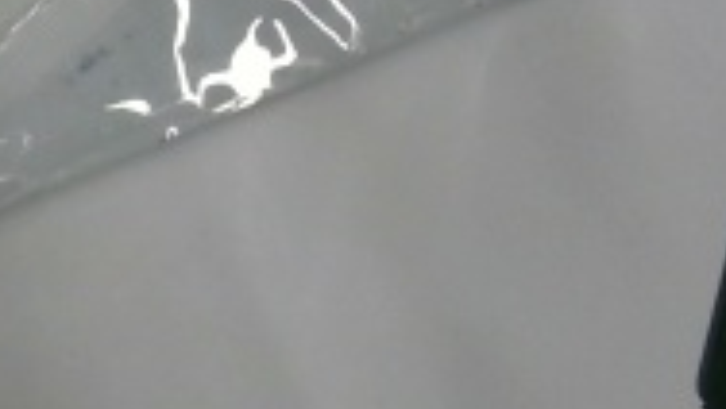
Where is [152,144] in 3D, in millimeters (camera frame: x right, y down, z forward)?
(-62, -18, 243)

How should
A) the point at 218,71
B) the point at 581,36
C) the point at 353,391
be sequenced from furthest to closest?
the point at 581,36 → the point at 218,71 → the point at 353,391

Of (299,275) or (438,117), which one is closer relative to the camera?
(299,275)

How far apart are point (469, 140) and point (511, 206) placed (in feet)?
0.076

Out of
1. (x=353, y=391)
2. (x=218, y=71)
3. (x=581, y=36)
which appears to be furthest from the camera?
(x=581, y=36)

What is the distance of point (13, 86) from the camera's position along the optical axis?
0.241 metres

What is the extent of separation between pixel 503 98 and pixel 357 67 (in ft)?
0.147

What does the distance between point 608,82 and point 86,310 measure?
16.9cm

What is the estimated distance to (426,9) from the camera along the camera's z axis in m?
0.268

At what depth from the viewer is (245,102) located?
0.824 feet

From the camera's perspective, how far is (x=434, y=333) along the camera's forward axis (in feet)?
0.784

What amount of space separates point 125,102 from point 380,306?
0.096 m

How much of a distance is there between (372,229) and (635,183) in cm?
7.9

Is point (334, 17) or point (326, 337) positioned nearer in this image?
point (326, 337)

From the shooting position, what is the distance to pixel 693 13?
0.924 ft

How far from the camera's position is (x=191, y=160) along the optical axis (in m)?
0.244

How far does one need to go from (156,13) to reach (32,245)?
0.081m

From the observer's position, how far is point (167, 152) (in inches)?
9.60

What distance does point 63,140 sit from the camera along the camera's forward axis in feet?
0.783

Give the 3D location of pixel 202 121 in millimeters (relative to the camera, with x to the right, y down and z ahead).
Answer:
(-48, -25, 247)

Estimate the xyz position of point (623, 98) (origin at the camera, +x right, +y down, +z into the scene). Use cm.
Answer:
(7.6, -3.1, 27.0)

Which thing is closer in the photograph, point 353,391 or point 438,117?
point 353,391

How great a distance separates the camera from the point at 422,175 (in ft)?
0.830
